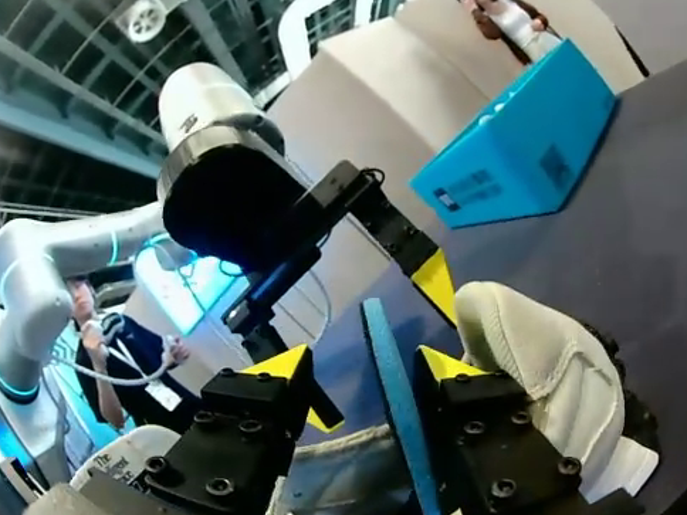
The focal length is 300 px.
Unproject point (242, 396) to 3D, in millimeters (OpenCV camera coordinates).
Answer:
(-30, 41, 77)

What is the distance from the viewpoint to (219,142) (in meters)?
0.125

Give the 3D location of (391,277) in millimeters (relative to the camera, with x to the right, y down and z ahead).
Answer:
(120, 51, 752)

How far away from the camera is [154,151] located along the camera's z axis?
471.6cm

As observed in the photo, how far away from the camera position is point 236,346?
1.805 m

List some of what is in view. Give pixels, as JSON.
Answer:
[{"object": "insole", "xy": [391, 402]}]

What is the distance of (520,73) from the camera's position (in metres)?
1.443

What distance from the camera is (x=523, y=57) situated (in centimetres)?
136.1

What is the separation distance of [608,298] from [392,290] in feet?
1.662

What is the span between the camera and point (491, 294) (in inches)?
3.36

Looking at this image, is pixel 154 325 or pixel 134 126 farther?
pixel 134 126

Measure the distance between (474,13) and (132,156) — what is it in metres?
5.553

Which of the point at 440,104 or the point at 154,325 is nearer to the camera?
the point at 440,104

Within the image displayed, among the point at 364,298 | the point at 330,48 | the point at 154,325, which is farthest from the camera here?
the point at 154,325

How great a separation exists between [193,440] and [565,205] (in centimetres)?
39.6

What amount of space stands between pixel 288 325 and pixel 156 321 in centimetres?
101.1

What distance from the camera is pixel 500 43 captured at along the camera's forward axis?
4.549 feet

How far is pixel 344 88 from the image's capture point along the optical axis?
156.6 centimetres
